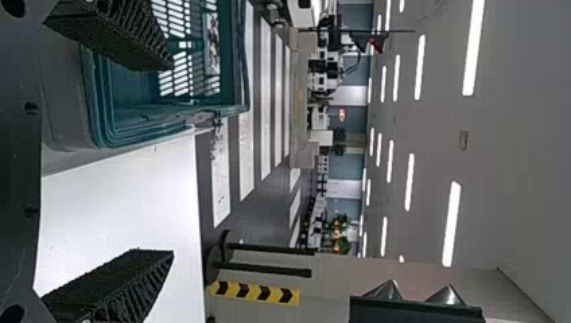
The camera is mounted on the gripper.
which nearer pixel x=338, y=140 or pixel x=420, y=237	Pixel x=420, y=237.
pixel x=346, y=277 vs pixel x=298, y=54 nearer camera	Pixel x=346, y=277.
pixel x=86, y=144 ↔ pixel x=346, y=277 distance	286cm.
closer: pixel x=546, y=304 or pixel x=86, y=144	Pixel x=86, y=144.
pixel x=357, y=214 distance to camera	1168cm.
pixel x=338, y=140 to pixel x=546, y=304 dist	981cm.
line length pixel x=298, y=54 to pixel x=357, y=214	716cm.
